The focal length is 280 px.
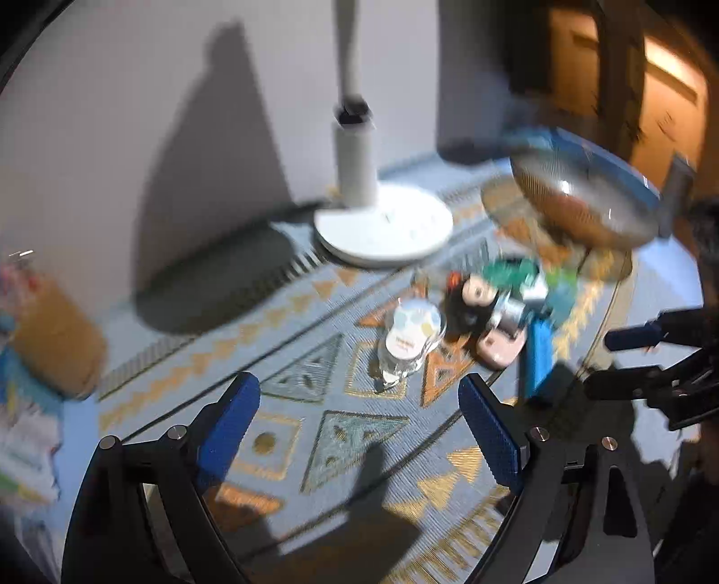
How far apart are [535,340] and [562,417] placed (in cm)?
6.8

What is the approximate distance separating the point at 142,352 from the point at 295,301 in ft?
0.59

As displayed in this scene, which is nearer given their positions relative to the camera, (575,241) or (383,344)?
(383,344)

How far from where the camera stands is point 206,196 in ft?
0.87

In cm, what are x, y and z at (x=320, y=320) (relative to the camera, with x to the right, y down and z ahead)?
(-3.1, 1.8, 23.6)

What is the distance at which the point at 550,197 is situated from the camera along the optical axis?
242mm

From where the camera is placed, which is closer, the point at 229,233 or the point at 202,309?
the point at 202,309

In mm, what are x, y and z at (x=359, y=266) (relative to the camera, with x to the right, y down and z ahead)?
(3, -34, 277)

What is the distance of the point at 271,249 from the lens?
305 mm

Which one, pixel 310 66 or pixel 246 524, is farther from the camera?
pixel 310 66

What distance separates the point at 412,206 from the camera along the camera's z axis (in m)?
0.31

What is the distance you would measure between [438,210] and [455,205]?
0.06 meters

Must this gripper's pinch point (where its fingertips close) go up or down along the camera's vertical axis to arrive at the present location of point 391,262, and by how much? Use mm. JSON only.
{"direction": "up", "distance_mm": 71}

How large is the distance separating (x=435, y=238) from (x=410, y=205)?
0.07 meters

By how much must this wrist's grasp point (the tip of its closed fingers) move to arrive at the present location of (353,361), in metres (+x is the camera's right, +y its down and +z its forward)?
(-0.001, 0.012, 0.078)

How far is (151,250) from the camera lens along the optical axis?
0.26m

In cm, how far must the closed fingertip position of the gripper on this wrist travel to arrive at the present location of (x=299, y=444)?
8.3

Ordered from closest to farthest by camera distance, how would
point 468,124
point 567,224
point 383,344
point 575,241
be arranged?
1. point 383,344
2. point 567,224
3. point 575,241
4. point 468,124

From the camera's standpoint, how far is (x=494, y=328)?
18.9 centimetres

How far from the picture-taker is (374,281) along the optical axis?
261 mm

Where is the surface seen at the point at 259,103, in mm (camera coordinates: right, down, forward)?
(-105, -214, 231)

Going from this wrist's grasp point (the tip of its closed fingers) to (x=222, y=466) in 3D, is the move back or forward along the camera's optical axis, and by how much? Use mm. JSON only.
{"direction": "back", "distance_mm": 61}

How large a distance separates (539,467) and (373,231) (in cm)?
26.6

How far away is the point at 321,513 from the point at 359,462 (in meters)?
0.04

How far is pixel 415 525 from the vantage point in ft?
0.41

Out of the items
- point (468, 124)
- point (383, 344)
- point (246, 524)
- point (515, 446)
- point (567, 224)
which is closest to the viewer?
point (515, 446)

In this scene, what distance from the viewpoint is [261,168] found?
286 mm
